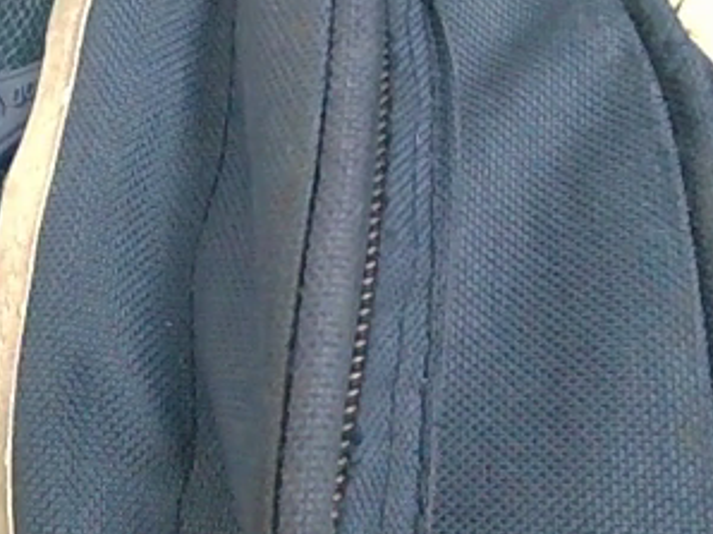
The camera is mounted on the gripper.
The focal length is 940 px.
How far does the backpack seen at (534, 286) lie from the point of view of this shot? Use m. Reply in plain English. Seen from the camera, the backpack seen at (534, 286) lies at a depth of 0.120 m.
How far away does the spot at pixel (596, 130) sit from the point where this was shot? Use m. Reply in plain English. The spot at pixel (596, 130) appears at a camera distance of 0.129 m.
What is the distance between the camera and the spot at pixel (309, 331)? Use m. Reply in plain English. Measured from the camera, the spot at pixel (309, 331) is 0.087 m away.
